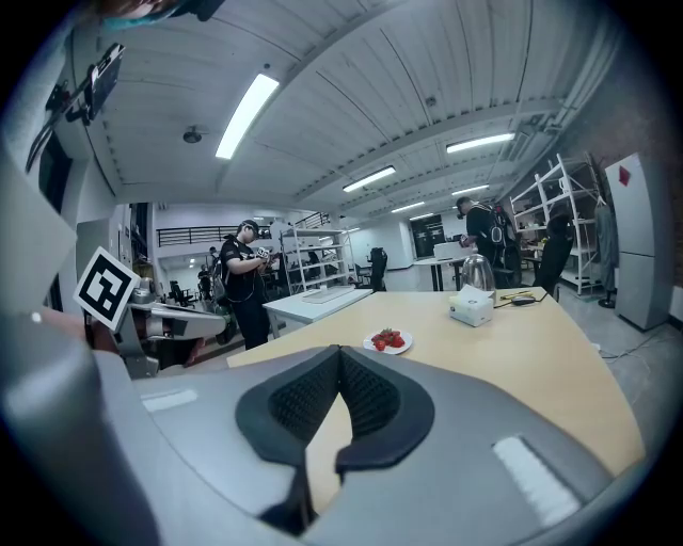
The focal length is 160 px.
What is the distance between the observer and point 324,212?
469.4 cm

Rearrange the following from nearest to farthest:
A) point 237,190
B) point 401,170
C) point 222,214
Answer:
1. point 237,190
2. point 401,170
3. point 222,214

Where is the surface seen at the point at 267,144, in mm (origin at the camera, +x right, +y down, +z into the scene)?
(-1073, -1805, 1874)

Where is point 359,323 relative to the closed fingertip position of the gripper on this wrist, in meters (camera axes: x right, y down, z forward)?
(0.082, 0.182, 0.568)

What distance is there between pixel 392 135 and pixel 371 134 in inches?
14.08

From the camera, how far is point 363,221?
17.470ft

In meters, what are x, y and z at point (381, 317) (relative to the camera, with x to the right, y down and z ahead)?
(0.177, 0.214, 0.693)

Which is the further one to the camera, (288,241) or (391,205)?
(391,205)

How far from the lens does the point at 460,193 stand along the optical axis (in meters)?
4.15

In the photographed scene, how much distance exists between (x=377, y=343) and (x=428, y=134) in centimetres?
299.0

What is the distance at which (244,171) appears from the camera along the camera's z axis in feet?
7.62

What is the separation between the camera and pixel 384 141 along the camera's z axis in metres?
2.26

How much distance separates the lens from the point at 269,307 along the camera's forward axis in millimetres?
1250

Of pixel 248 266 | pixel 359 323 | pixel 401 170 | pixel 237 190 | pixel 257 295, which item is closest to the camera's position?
pixel 359 323

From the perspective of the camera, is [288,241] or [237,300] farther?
[288,241]

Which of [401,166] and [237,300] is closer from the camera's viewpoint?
[237,300]

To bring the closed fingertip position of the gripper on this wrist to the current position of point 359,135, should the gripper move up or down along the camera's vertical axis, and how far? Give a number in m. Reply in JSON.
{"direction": "up", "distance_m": 2.116}

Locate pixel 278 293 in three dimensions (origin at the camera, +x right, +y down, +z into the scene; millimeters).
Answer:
(-1634, 631, 3967)

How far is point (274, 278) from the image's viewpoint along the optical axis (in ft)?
14.21

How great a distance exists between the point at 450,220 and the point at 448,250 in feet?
9.79

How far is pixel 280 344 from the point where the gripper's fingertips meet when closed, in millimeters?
580

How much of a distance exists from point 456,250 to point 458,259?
223 millimetres

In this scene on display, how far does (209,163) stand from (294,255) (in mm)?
2538

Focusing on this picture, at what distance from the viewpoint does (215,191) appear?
2525 millimetres

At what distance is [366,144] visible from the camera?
7.592ft

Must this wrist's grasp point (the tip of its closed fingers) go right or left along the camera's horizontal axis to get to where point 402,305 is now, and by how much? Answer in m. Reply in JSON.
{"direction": "right", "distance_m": 0.316}

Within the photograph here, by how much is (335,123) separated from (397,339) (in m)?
2.57
